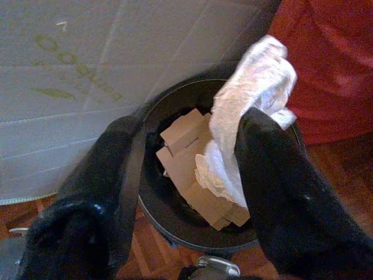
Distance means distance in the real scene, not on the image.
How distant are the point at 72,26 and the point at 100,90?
0.107m

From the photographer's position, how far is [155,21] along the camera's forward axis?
237 mm

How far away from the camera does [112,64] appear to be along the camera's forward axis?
265 millimetres

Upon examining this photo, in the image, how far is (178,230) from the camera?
1.362ft

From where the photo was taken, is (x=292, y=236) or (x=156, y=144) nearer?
(x=292, y=236)

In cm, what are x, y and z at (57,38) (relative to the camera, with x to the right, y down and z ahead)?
(-11.0, -8.6, 20.1)

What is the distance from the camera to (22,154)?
348mm

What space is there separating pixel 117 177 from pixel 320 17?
229 millimetres

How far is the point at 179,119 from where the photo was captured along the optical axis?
0.466m

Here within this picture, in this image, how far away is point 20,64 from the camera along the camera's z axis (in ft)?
0.675

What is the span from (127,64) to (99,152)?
23.4 centimetres

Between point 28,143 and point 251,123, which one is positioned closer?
point 251,123

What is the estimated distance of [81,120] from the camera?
34.1 cm

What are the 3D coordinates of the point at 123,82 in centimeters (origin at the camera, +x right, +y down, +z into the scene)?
(-8.1, -7.5, 30.6)

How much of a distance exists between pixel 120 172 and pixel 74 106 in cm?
27.4

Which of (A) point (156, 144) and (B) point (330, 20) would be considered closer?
(B) point (330, 20)

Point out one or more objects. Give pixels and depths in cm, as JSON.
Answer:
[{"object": "crumpled white paper", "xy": [248, 99], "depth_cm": 9.6}]

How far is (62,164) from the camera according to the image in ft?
1.495
